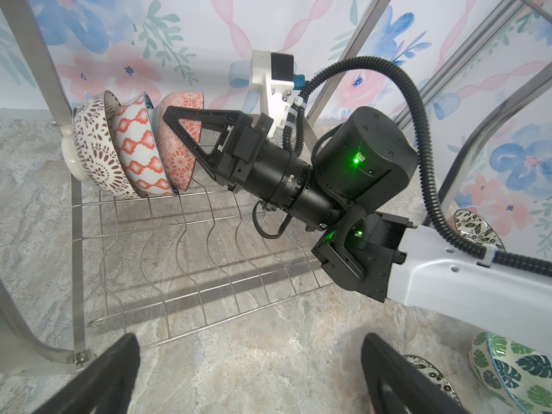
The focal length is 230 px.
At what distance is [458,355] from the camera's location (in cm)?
40.0

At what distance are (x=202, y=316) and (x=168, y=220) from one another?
13.2cm

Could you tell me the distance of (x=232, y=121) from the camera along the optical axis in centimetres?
23.4

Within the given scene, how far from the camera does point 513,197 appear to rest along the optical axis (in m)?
0.596

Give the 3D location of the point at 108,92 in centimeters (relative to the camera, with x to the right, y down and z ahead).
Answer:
(-18.1, -11.5, 23.6)

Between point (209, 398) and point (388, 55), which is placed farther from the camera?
point (388, 55)

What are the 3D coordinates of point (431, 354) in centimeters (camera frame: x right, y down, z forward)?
(23.8, 21.4, 38.0)

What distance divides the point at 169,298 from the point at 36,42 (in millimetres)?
277

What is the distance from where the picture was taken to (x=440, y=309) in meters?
0.213

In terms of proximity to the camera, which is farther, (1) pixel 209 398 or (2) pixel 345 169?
(1) pixel 209 398

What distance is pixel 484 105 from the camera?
62.5cm

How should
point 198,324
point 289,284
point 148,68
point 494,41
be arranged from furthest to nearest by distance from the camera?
point 494,41 → point 148,68 → point 289,284 → point 198,324

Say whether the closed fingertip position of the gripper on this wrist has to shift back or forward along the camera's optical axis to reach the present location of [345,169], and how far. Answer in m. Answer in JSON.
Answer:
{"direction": "forward", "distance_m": 0.109}

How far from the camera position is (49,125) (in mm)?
319

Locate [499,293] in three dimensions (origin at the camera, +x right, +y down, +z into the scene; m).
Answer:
(0.159, 0.058, 0.182)

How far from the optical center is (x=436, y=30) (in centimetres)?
55.8

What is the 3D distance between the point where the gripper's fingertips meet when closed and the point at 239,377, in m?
0.217

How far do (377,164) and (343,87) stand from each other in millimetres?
468

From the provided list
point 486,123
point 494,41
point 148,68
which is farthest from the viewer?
point 494,41

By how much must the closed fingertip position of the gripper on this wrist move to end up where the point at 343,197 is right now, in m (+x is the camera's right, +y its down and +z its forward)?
(0.072, -0.061, 0.130)

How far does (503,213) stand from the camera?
24.11 inches

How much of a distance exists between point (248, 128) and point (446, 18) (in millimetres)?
591

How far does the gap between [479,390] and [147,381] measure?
1.573 ft

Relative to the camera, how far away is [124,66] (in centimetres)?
35.0

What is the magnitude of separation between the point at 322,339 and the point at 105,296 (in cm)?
28.0

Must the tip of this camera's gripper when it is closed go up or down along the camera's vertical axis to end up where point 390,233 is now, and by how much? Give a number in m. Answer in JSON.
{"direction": "up", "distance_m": 0.027}

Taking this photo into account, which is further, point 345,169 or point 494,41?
point 494,41
